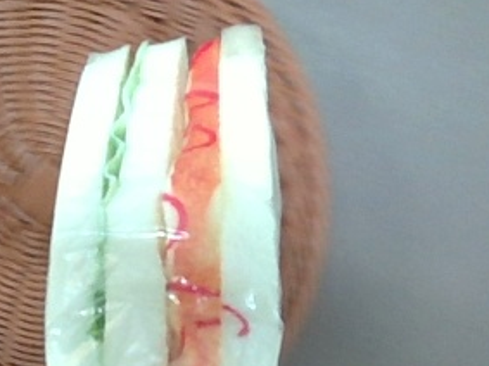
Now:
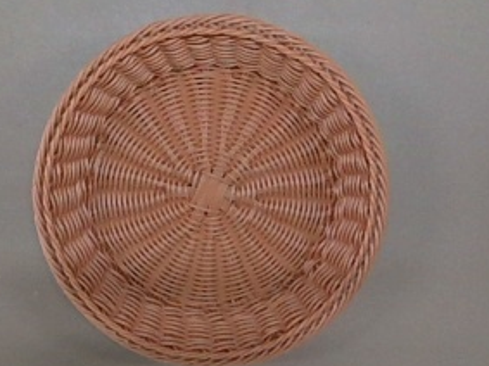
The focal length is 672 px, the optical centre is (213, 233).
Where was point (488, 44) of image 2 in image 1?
out of view
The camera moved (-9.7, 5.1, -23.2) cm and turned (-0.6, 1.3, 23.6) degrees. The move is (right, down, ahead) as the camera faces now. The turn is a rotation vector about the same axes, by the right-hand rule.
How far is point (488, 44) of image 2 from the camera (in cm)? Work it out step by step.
In image 1: out of view, so can't triangulate
Depth: about 59.5 cm
